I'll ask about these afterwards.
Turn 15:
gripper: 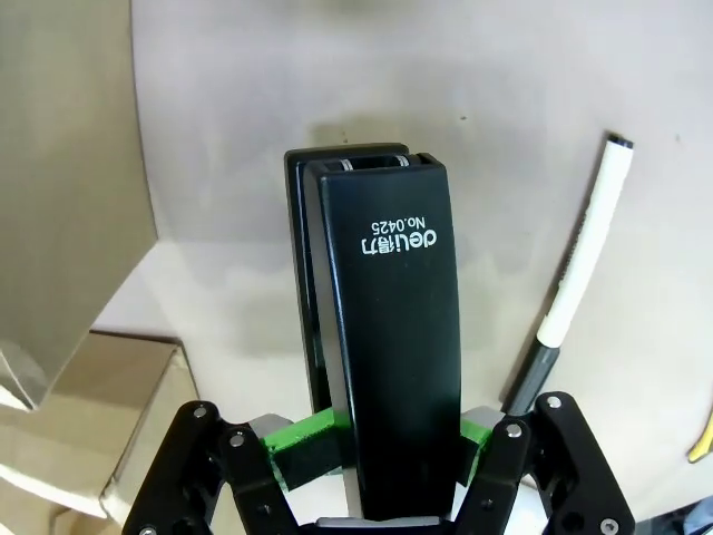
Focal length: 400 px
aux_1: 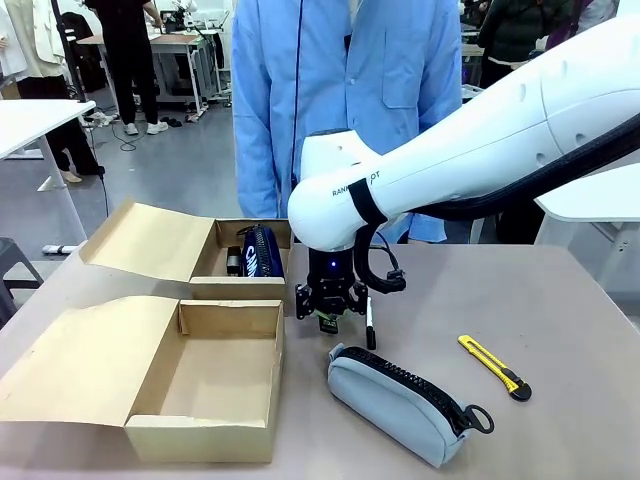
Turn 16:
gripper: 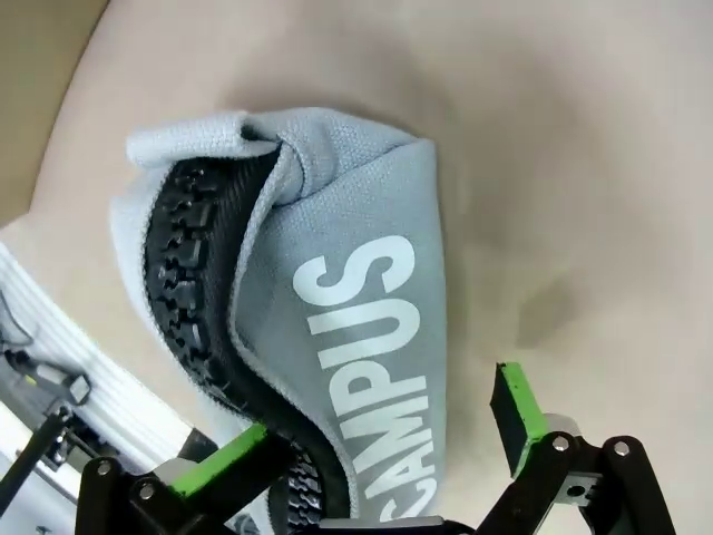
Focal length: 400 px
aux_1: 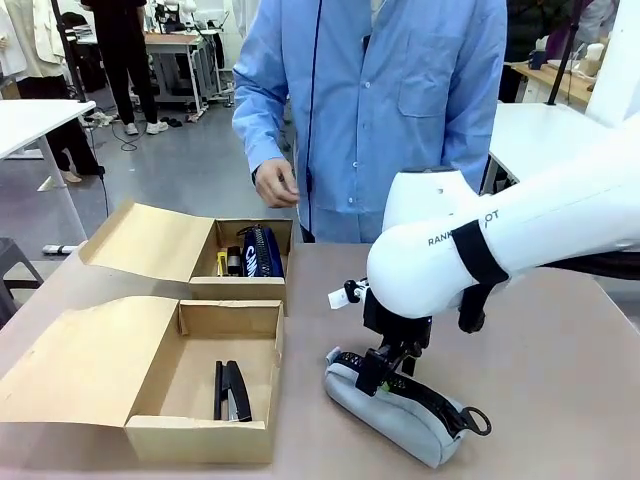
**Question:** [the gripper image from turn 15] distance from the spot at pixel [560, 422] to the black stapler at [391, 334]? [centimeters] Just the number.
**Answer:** 5.5

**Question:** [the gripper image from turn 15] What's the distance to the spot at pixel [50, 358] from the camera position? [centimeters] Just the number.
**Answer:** 8.4

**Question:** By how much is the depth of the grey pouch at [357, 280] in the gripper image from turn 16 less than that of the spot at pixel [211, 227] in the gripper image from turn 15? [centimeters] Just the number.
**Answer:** 2.3

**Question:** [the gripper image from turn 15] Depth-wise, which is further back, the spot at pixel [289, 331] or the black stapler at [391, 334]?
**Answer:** spot at pixel [289, 331]

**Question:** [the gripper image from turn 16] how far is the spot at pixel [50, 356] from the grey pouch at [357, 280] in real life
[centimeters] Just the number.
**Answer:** 61.1

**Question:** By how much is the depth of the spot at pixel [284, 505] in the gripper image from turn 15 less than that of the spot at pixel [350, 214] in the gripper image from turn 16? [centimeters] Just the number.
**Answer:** 3.1

